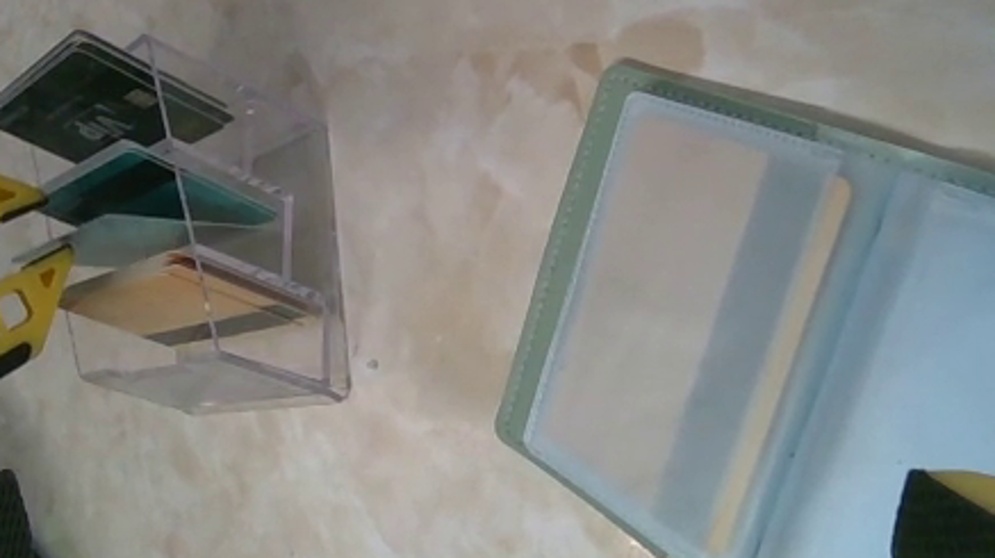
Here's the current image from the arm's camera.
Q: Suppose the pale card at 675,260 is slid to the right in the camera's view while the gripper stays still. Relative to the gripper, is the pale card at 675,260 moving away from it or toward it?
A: away from it
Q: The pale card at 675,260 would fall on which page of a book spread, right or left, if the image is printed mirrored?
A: left
